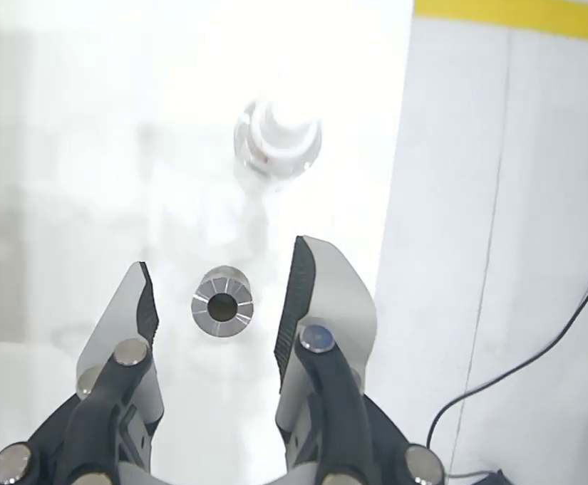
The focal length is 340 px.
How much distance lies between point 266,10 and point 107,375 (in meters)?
0.249

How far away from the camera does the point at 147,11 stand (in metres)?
0.219

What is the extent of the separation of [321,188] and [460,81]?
757 mm

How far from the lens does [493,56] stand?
2.765 feet

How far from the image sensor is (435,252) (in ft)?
2.795

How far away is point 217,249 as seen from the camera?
9.63 inches

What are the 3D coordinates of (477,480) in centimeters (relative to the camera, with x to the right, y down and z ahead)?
(47.8, 62.3, 93.6)

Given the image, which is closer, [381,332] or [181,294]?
[181,294]

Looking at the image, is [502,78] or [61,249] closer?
[61,249]

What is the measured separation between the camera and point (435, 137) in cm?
83.3

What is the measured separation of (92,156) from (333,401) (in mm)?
232

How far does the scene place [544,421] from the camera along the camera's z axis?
0.943 meters

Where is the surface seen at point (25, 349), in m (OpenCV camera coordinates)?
(-0.206, 0.084, 0.231)

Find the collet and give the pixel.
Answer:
(220, 303)

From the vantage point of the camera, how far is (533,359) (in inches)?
36.11

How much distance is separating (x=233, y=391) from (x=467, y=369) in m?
0.806

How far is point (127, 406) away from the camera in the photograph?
0.235ft
